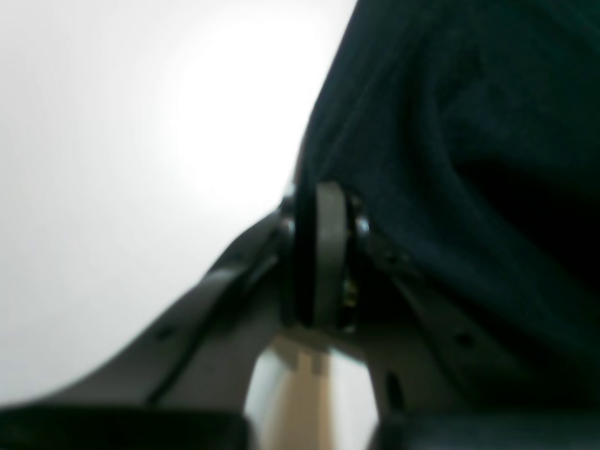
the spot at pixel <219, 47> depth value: 120 millimeters
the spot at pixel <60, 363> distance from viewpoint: 99 millimeters
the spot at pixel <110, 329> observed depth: 102 millimeters
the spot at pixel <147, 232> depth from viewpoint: 108 millimeters
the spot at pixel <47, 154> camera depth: 104 millimeters
